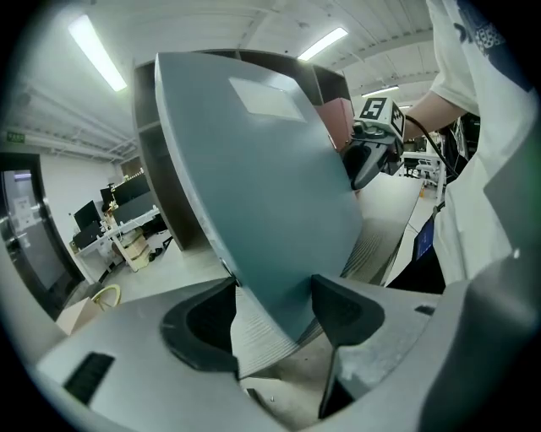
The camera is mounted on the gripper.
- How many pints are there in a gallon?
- 8 pints
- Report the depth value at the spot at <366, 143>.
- The camera is 7.9 in from the spot at <366, 143>.
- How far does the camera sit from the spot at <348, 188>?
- 6.4 in or so.
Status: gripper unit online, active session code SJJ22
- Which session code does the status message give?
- The active session code is SJJ22.
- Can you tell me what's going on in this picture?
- A gripper's jaws are around the edge of a flat blue-grey object in an office-like room, while a person in a white top stands at the right near another handheld device with a black-and-white marker.
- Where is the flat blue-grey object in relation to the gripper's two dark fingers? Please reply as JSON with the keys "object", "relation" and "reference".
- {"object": "flat blue-grey object", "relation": "between", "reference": "the gripper's two dark fingers"}
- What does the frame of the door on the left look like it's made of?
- It looks like dark-coloured metal.
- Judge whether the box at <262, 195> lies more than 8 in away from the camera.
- nope
